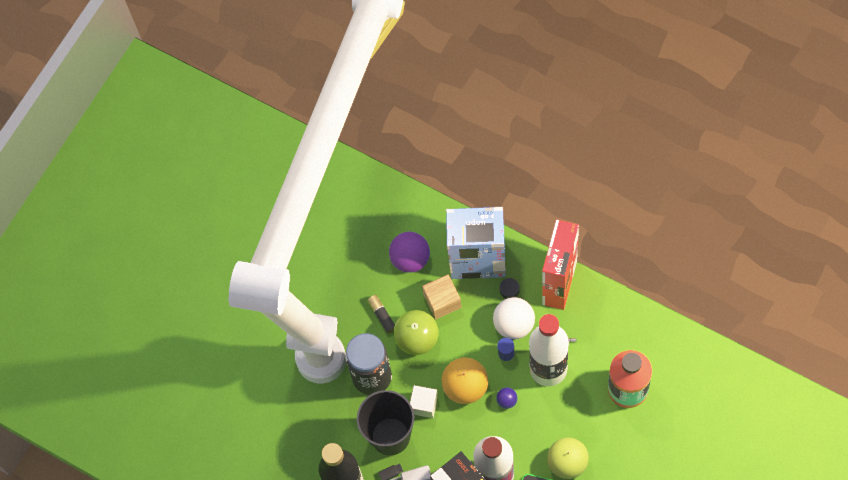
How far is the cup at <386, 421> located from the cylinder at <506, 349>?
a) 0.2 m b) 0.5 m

a

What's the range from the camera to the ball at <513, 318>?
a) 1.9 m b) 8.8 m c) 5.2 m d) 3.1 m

d

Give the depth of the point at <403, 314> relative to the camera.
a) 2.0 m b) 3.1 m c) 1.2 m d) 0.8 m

b

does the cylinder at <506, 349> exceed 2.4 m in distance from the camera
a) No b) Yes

b

